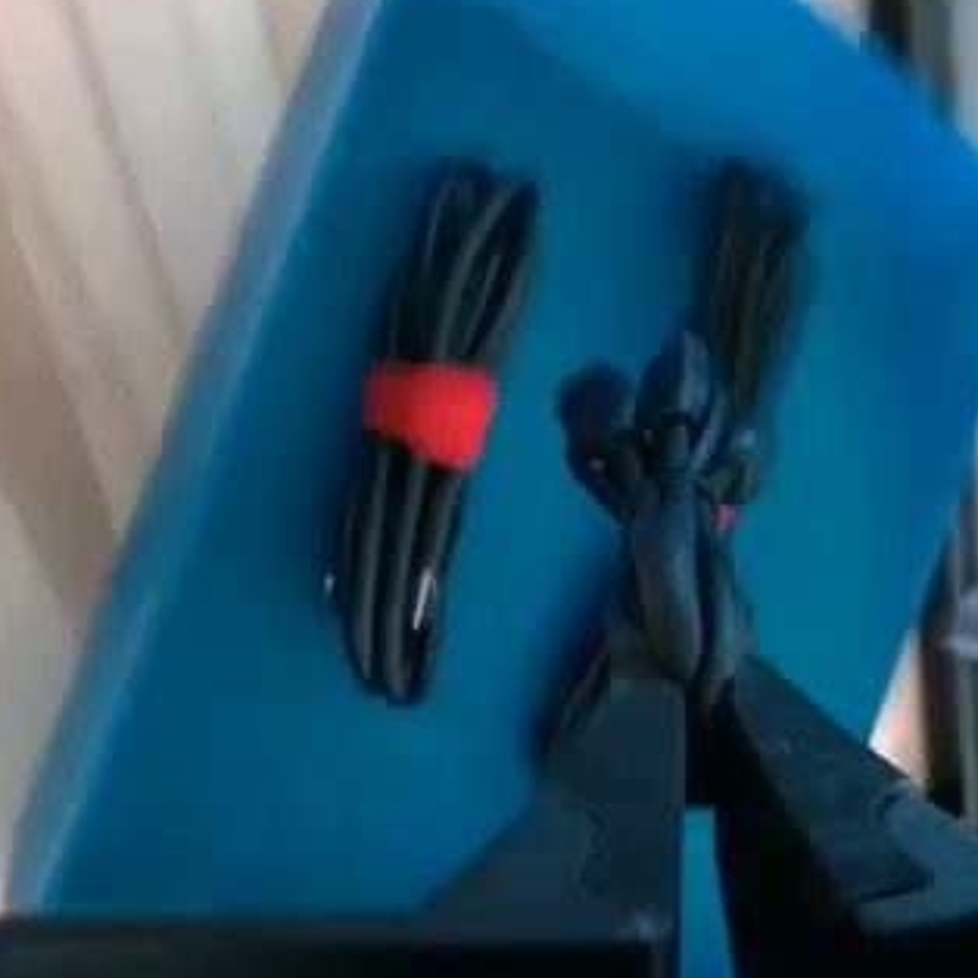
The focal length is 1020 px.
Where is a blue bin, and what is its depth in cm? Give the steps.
Location: (247, 792)
Opposite edges: (191, 362), (906, 628)
Size in the image = √((906 - 191)² + (628 - 362)²) = 763 px
True size ≈ 18.3 cm
Distance = focal length × true size / size in the image = 1020 × 18.3 / 763 = 24.5 cm
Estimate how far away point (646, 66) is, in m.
0.25
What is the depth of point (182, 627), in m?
0.23
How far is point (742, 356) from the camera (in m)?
0.27
